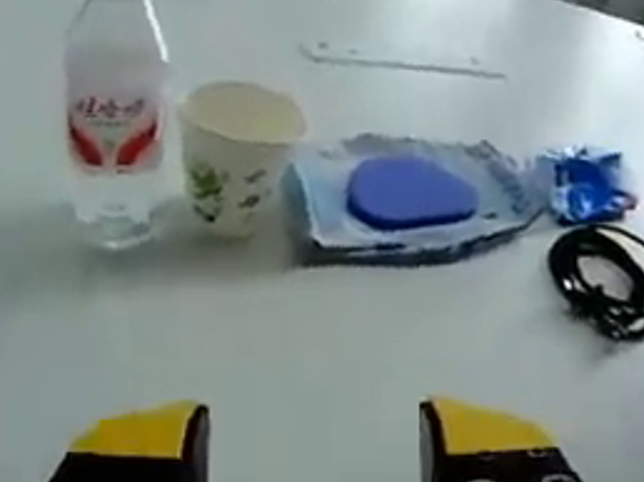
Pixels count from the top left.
estimated depth of the blue disc located at (405, 196) ... 15.0 inches.
the long white table located at (1, 330) z distance from camera ... 9.2 inches.
distance from camera to the spot at (141, 68) ... 8.9 inches.
